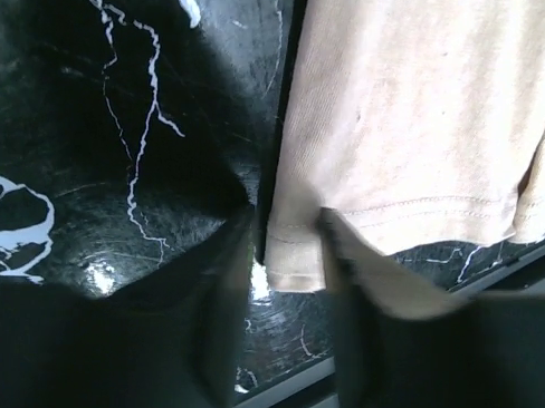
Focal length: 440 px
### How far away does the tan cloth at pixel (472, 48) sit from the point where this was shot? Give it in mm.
148 mm

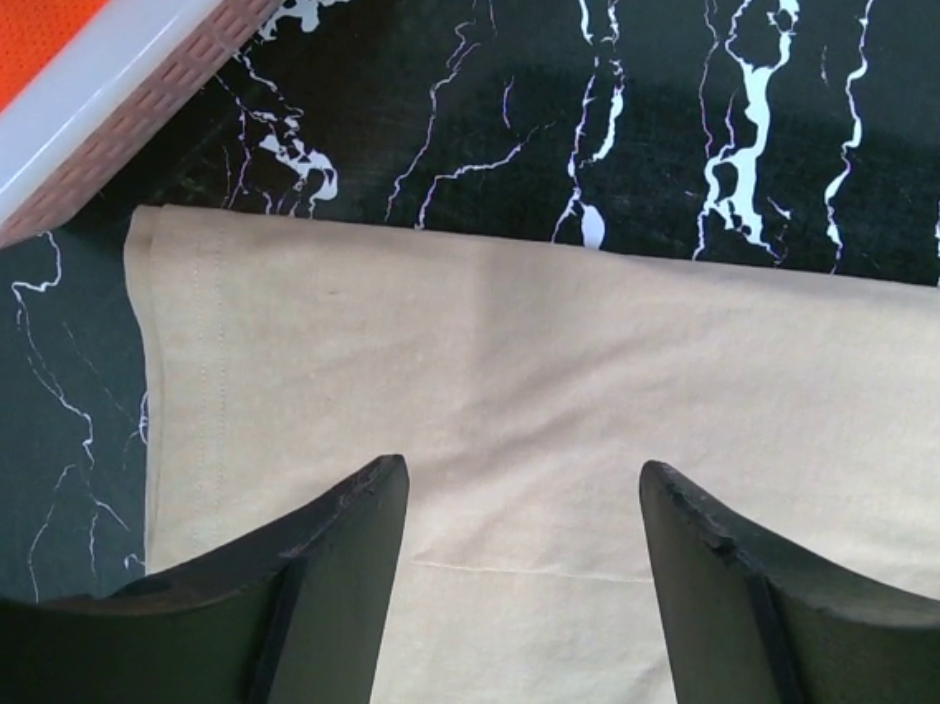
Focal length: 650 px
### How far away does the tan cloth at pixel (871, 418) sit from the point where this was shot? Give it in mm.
252 mm

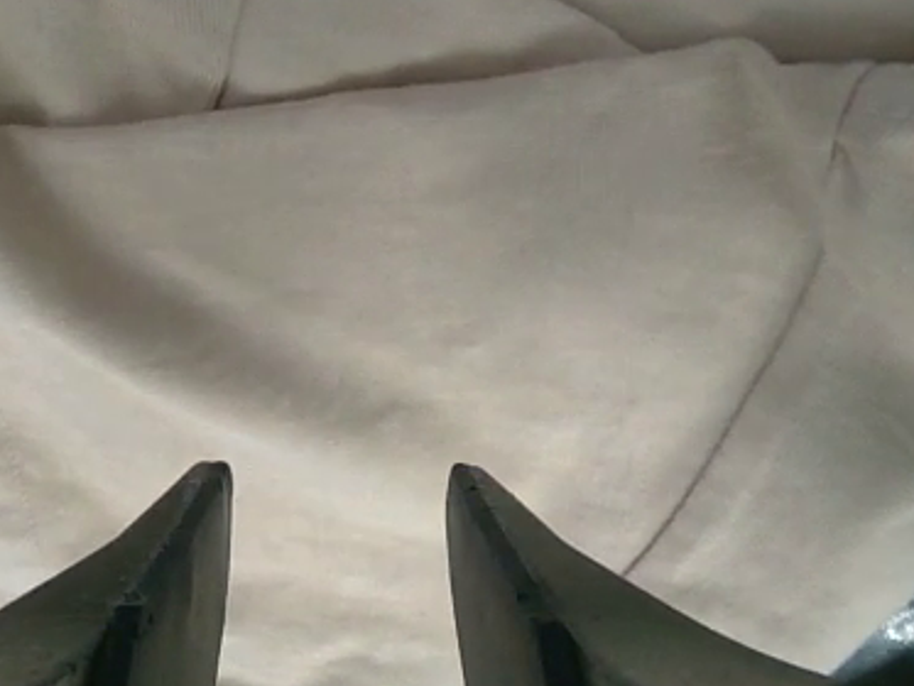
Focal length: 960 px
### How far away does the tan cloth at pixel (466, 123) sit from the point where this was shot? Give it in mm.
148 mm

